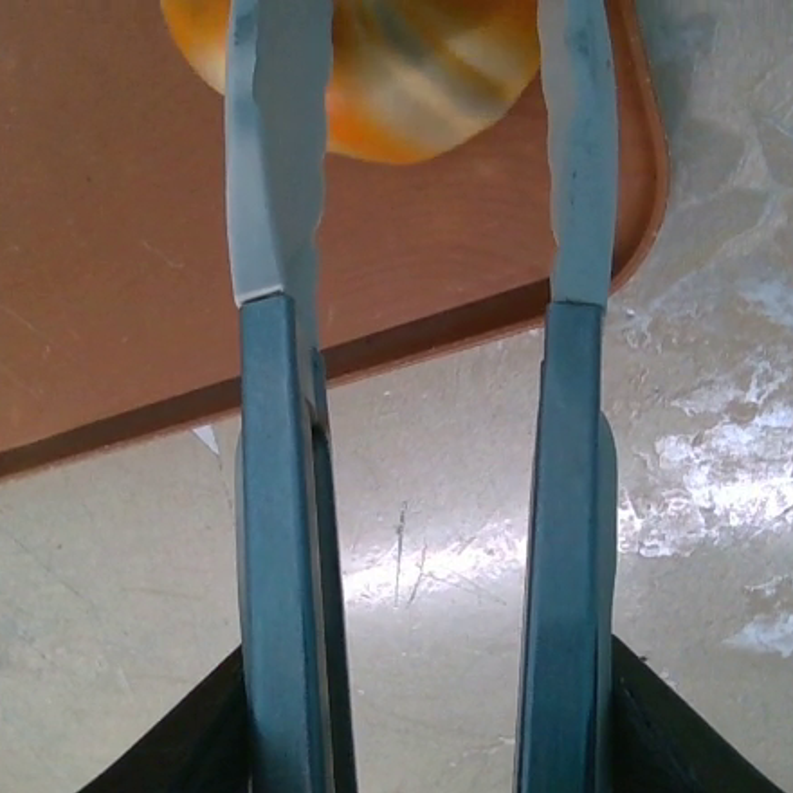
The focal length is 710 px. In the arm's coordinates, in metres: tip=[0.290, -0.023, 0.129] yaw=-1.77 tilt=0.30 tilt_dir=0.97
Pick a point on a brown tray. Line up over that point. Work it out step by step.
Brown tray: pixel (42, 314)
Going straight down, the gripper lands at: (431, 669)
Offset right in the image ≈ -0.174 m
Offset up in the image ≈ 0.016 m
Image right, in the arm's axes = (cos(yaw), sin(yaw)) = (cos(-1.77), sin(-1.77)) = (-0.198, -0.980)
Image up, in the arm's axes = (-sin(yaw), cos(yaw)) = (0.980, -0.198)
Move = offset right × image right + offset up × image up = -0.174 × (-0.198, -0.980) + 0.016 × (0.980, -0.198) = (0.050, 0.167) m
Target = tip + move = (0.290, -0.023) + (0.050, 0.167) = (0.340, 0.144) m
Distance to move = √(0.050² + 0.167²) = 0.174 m
Already lined up (within 0.02 m)? 0.174 ≥ 0.02, so no
